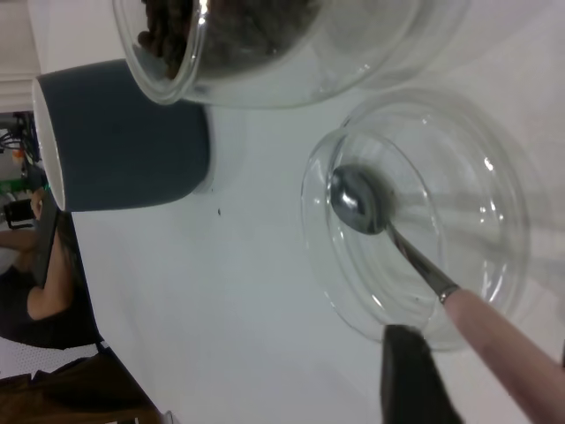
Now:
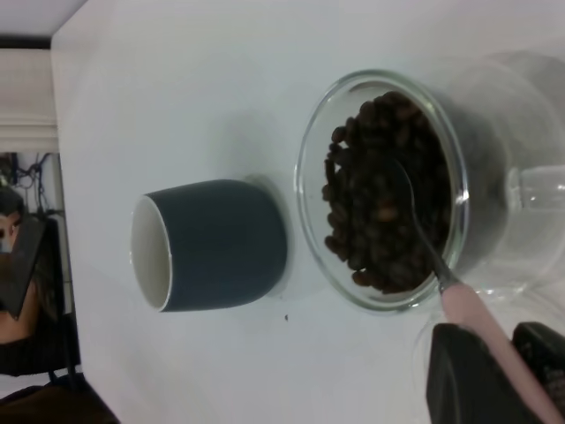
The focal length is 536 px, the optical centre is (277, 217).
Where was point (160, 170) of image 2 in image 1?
hidden
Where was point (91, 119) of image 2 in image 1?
[60, 60]
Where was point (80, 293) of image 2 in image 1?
[83, 248]
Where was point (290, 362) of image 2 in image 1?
[230, 263]
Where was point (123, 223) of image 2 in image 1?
hidden
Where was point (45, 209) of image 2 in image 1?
hidden
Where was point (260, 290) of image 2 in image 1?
[184, 183]
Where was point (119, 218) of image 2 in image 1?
hidden
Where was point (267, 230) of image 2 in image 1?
[178, 111]
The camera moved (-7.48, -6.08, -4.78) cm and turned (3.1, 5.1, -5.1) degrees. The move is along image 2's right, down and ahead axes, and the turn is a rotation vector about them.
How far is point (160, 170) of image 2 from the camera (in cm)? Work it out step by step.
Same point in image 1: hidden, so can't triangulate
Depth by eye ≈ 55.2 cm
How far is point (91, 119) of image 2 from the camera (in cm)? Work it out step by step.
Same point in image 1: (60, 60)
Lens distortion: small
Corrected for the turn = (60, 60) rotated by (-3.1, -5.1, 5.1) degrees = (20, 64)
Parallax in x = 20 - 91 = -71 px
Pixels from centre = 20 - 277 = -257 px
Depth = (focal length * move right - pixels from centre * move ahead) / parallax = (536 * (-7.48) - (-257) * (-4.78)) / (-71) = (-4009.28 - 1228.46) / (-71) = -5237.74 / (-71) = 73.8 cm
